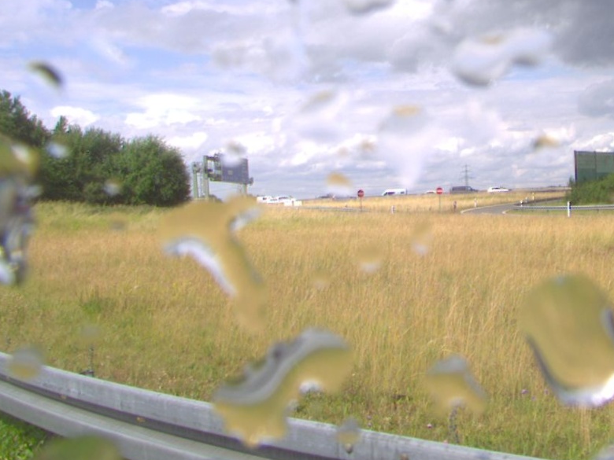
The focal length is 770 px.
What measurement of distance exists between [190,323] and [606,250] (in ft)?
50.5

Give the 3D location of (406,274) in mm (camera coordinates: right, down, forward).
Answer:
(1934, 817, 14698)

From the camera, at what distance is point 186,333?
361 inches

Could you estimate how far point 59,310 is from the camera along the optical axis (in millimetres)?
11684

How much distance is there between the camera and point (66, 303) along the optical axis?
41.1 ft

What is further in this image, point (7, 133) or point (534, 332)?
point (7, 133)

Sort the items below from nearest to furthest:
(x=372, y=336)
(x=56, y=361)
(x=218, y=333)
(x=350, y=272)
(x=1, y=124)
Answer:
1. (x=56, y=361)
2. (x=372, y=336)
3. (x=218, y=333)
4. (x=350, y=272)
5. (x=1, y=124)

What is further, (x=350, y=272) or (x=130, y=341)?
(x=350, y=272)

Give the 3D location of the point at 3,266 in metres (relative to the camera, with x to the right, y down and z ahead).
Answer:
(-6.93, 0.81, 19.19)

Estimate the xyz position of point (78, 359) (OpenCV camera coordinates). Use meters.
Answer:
(-2.26, 1.26, 8.24)

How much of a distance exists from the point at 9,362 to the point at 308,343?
2969mm

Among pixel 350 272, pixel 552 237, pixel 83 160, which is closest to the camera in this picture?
pixel 350 272

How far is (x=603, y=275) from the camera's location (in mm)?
16343

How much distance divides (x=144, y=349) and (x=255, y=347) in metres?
1.21

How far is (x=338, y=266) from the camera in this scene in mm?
17468

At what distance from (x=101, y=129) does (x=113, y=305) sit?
70.4 metres

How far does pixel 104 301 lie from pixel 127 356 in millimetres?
3741

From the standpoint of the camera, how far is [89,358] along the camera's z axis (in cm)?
815

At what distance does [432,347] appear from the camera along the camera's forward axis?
828cm

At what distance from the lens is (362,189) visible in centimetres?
7579

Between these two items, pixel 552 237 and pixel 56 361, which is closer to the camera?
pixel 56 361

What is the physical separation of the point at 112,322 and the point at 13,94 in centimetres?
7023

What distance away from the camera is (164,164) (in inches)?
3026
